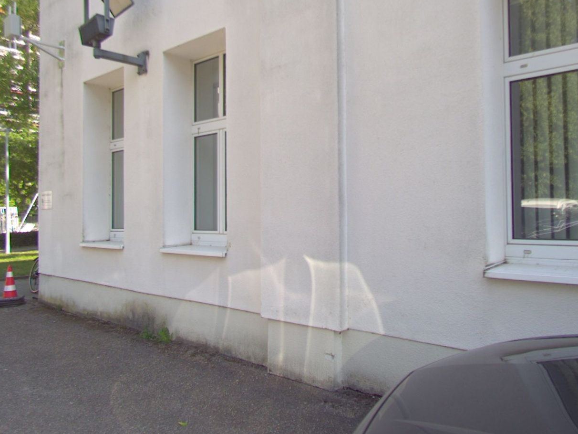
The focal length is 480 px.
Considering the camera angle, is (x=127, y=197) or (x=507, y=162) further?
(x=127, y=197)

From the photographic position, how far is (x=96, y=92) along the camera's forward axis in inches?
280

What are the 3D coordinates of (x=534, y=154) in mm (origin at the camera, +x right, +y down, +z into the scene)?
(1864, -457, 3491)

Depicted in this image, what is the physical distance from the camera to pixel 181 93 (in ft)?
18.8

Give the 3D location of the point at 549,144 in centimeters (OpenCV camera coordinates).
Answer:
(200, -54, 352)

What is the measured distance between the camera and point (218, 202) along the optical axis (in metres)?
5.47

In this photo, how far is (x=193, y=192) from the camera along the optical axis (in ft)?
19.1

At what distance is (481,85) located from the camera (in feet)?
9.98

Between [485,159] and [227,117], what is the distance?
10.2 feet

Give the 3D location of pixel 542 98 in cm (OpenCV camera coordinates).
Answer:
(201, -91, 362)

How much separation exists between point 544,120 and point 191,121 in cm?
391

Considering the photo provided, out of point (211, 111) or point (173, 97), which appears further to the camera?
point (211, 111)

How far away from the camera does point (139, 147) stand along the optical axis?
588 cm

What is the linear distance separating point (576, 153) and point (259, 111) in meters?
2.70

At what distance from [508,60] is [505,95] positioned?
0.24 meters

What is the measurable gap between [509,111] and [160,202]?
3843mm

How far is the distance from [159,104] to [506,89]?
3.88m

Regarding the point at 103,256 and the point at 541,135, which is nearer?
the point at 541,135

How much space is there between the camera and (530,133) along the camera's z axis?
348 cm

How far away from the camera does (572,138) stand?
350 cm

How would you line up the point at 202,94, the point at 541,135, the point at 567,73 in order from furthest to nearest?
the point at 202,94 → the point at 541,135 → the point at 567,73

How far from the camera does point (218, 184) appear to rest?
547cm

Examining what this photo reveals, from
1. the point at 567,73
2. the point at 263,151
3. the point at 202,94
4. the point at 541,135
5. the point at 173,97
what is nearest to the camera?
the point at 567,73
